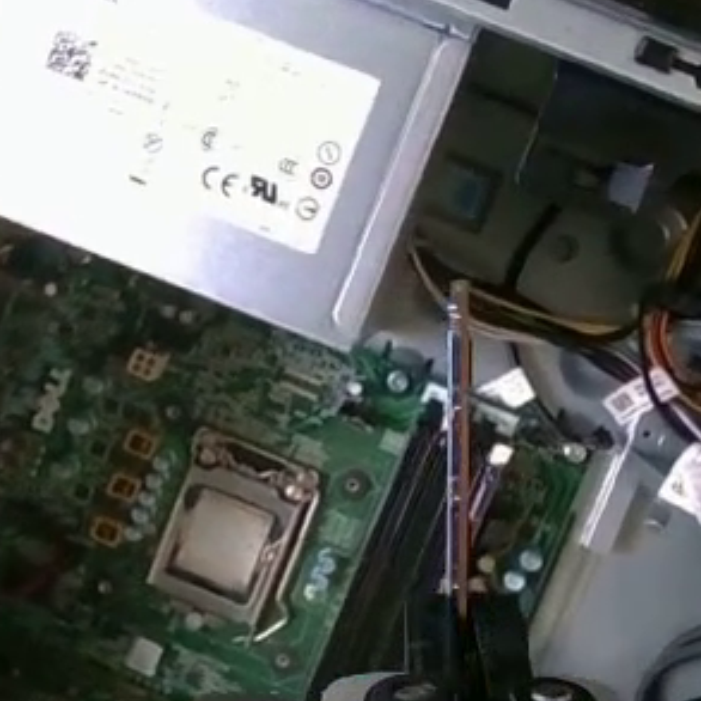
### Can I get the width of the CPU socket?
Maybe 1.9 inches.

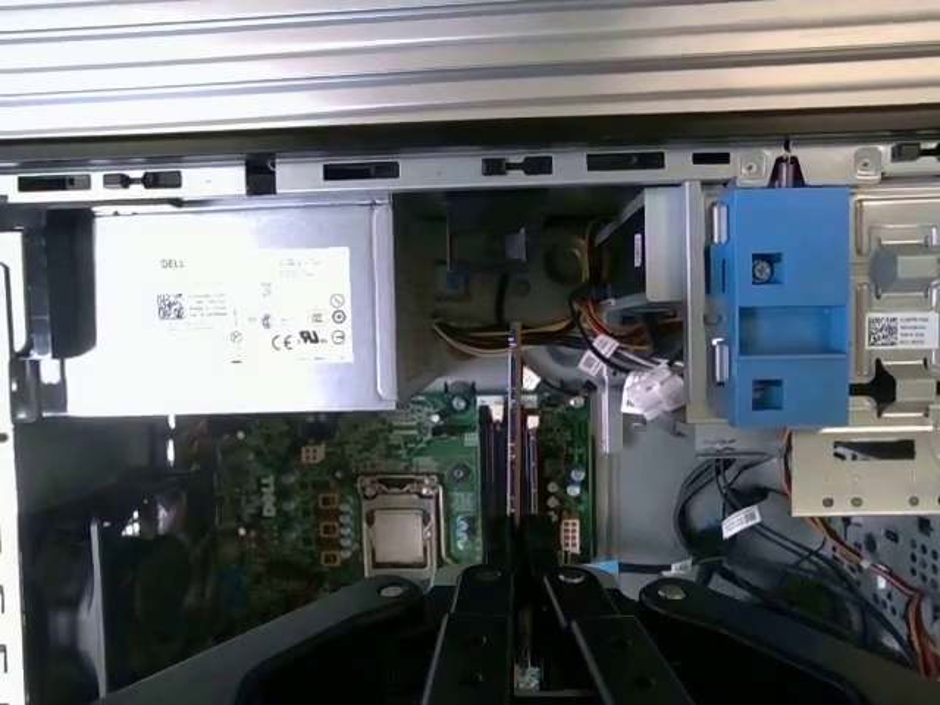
### Can I get the width of the blue drive cage?
Maybe 1.7 inches.

